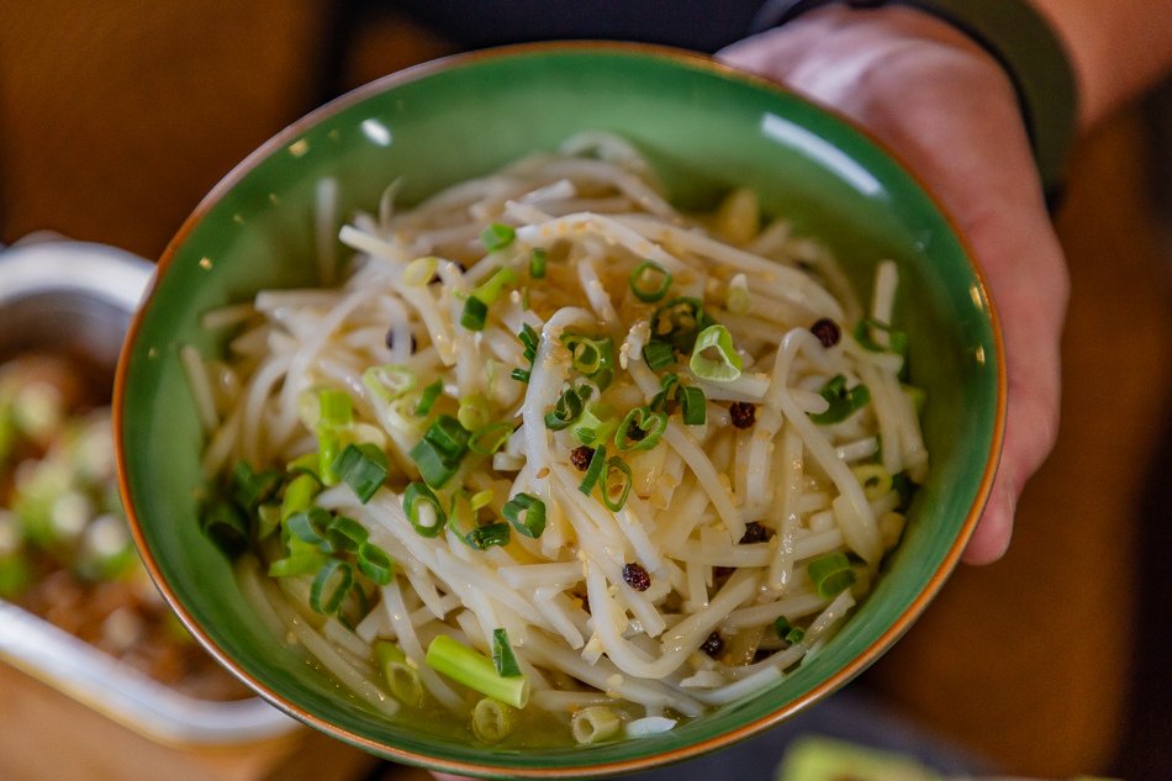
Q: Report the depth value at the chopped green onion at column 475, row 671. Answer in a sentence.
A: In camera coordinates, the chopped green onion at column 475, row 671 has a depth of 25.3 centimeters.
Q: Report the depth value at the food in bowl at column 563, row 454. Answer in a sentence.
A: In camera coordinates, the food in bowl at column 563, row 454 has a depth of 25.6 centimeters.
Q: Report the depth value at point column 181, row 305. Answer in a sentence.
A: In camera coordinates, point column 181, row 305 has a depth of 28.1 centimeters.
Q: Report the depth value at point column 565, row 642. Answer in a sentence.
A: In camera coordinates, point column 565, row 642 has a depth of 26.3 centimeters.
